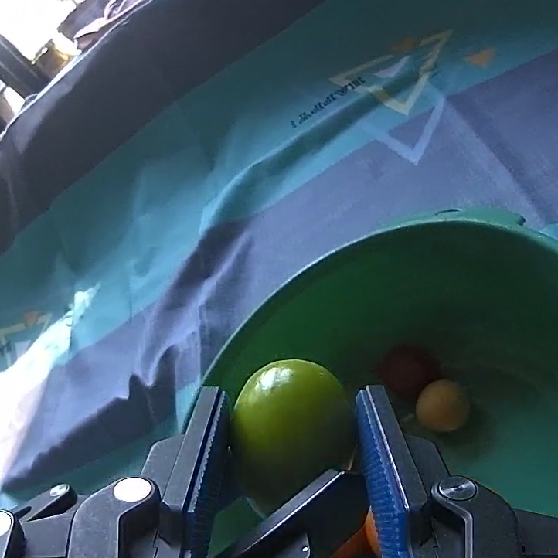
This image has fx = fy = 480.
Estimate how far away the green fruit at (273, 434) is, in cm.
11.8
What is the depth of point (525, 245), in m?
0.17
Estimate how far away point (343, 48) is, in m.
0.48
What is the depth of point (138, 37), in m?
0.53
